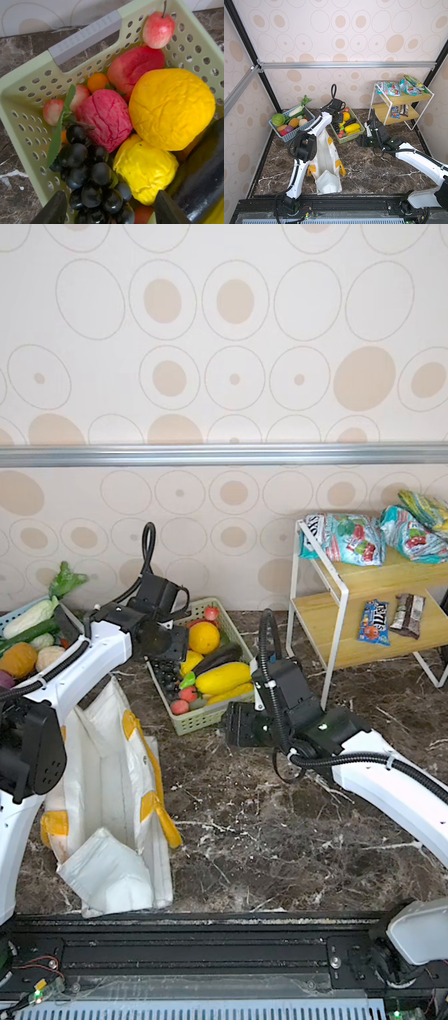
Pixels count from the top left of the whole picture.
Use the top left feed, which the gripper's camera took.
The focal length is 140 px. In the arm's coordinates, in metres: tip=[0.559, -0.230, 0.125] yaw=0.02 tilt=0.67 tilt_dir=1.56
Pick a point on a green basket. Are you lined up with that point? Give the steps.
Green basket: pixel (32, 107)
Where the gripper would land, going straight down: (108, 189)
Gap right in the picture ≈ -0.094 m
Gap up in the picture ≈ 0.082 m
Picture right, in the arm's axes = (cos(yaw), sin(yaw)) = (cos(0.02), sin(0.02)) = (1.000, 0.020)
Picture up, in the arm's axes = (-sin(yaw), cos(yaw)) = (-0.020, 1.000)
Move = gap right × picture right + gap up × picture up = -0.094 × (1.000, 0.020) + 0.082 × (-0.020, 1.000) = (-0.096, 0.080) m
Target = tip + move = (0.559, -0.230) + (-0.096, 0.080) = (0.463, -0.150) m
Length of the move = √((-0.096)² + 0.080²) = 0.125 m
Lined up (within 0.02 m)? 0.125 ≥ 0.02, so no
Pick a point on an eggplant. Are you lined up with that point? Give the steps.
Eggplant: pixel (219, 163)
Where the gripper would land, going straight down: (108, 189)
Gap right in the picture ≈ 0.097 m
Gap up in the picture ≈ 0.020 m
Picture right, in the arm's axes = (cos(yaw), sin(yaw)) = (cos(0.02), sin(0.02)) = (1.000, 0.020)
Picture up, in the arm's axes = (-sin(yaw), cos(yaw)) = (-0.020, 1.000)
Move = gap right × picture right + gap up × picture up = 0.097 × (1.000, 0.020) + 0.020 × (-0.020, 1.000) = (0.097, 0.022) m
Target = tip + move = (0.559, -0.230) + (0.097, 0.022) = (0.656, -0.208) m
Length of the move = √(0.097² + 0.022²) = 0.099 m
Lined up (within 0.02 m)? 0.099 ≥ 0.02, so no
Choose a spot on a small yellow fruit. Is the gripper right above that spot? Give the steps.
Small yellow fruit: pixel (145, 170)
Where the gripper would land, going straight down: (108, 189)
Gap right in the picture ≈ 0.037 m
Gap up in the picture ≈ 0.013 m
Picture right, in the arm's axes = (cos(yaw), sin(yaw)) = (cos(0.02), sin(0.02)) = (1.000, 0.020)
Picture up, in the arm's axes = (-sin(yaw), cos(yaw)) = (-0.020, 1.000)
Move = gap right × picture right + gap up × picture up = 0.037 × (1.000, 0.020) + 0.013 × (-0.020, 1.000) = (0.037, 0.014) m
Target = tip + move = (0.559, -0.230) + (0.037, 0.014) = (0.596, -0.216) m
Length of the move = √(0.037² + 0.014²) = 0.040 m
Lined up (within 0.02 m)? 0.040 ≥ 0.02, so no
